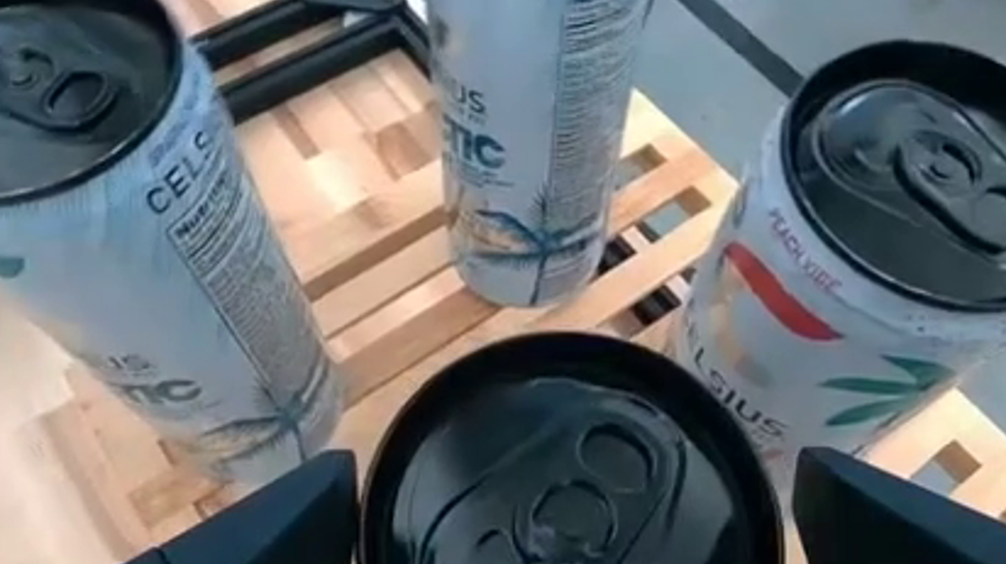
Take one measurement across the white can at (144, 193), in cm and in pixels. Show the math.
Real size ~ 5.4 cm
Opposite edges: (33, 316), (226, 105)
Size in pixels = sqrt((226 - 33)**2 + (316 - 105)**2) = 286 px
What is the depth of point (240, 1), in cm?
59.1
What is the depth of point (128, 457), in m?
0.265
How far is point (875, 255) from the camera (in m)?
0.122
